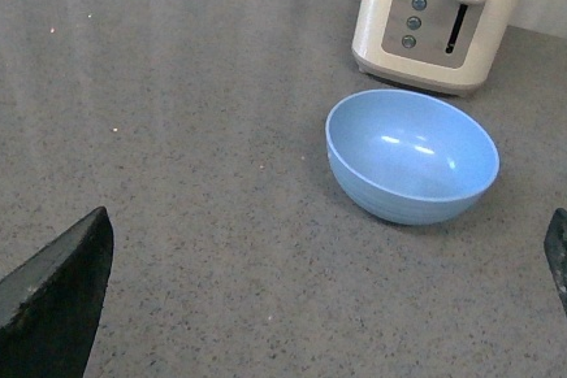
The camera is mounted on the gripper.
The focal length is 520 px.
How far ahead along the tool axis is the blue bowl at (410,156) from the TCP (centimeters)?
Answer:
30.8 cm
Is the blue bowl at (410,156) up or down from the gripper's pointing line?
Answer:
down
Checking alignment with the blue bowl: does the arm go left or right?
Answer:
right
